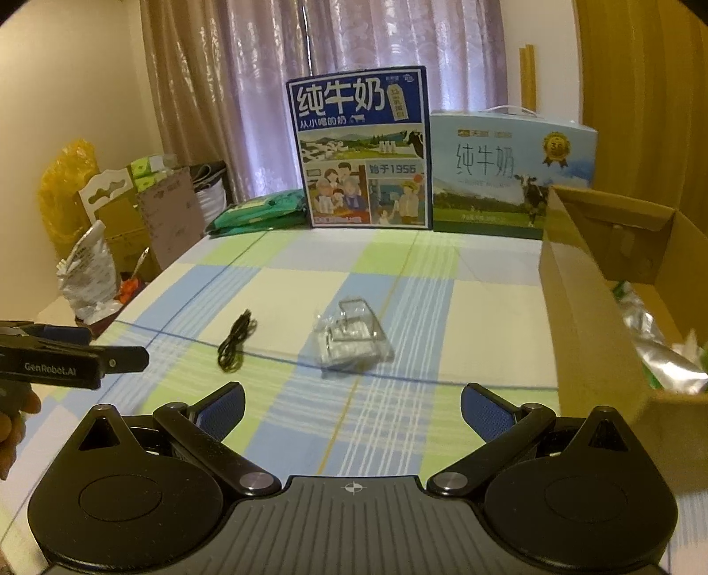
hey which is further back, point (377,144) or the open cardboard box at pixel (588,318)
Point (377,144).
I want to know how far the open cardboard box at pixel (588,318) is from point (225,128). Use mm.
Around 1657mm.
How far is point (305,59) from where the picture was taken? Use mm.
Around 1123mm.
